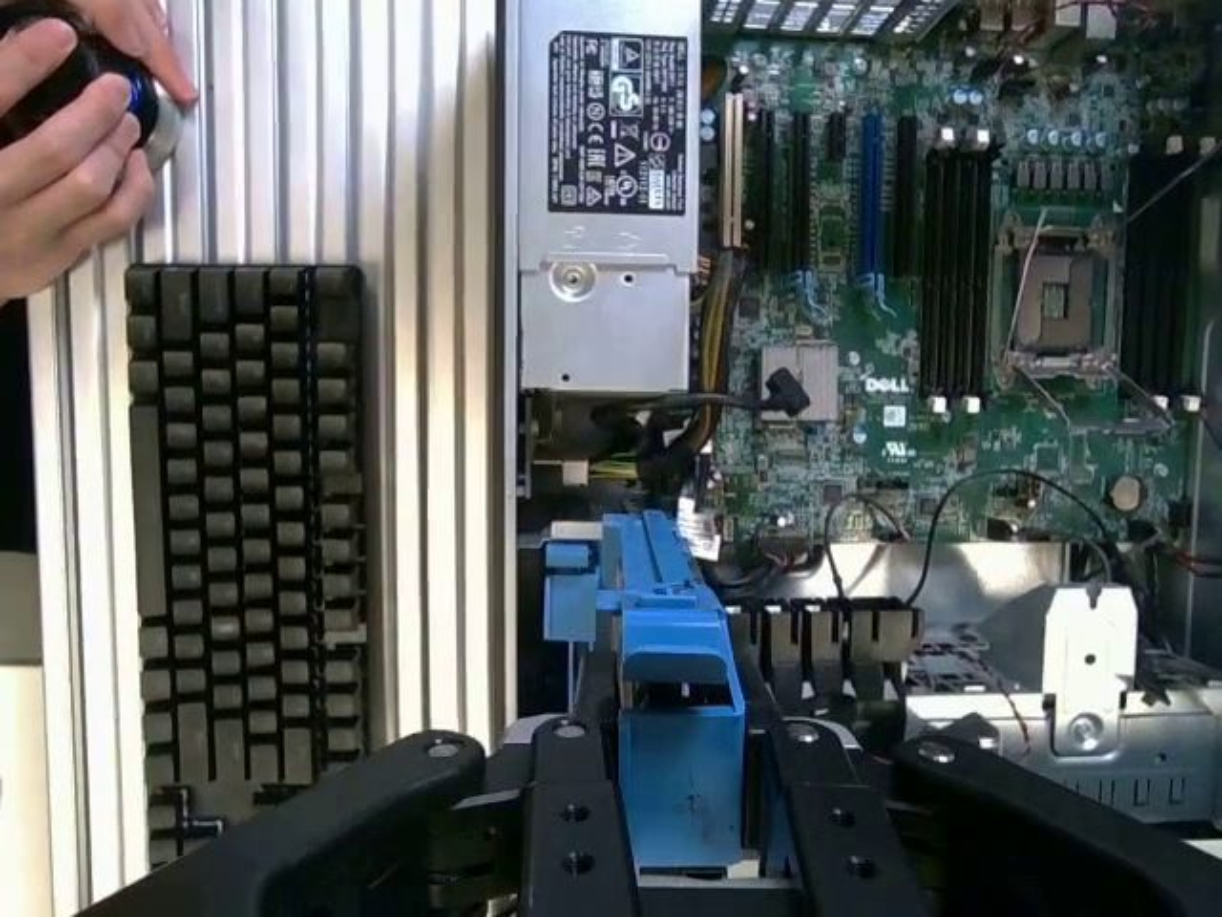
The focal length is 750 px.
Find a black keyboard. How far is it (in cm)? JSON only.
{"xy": [249, 482], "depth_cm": 40.3}
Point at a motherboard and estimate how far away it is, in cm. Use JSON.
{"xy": [969, 300], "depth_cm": 43.7}
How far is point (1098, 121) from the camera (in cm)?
43.7
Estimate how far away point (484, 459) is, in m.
0.440
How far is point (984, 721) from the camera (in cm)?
31.4
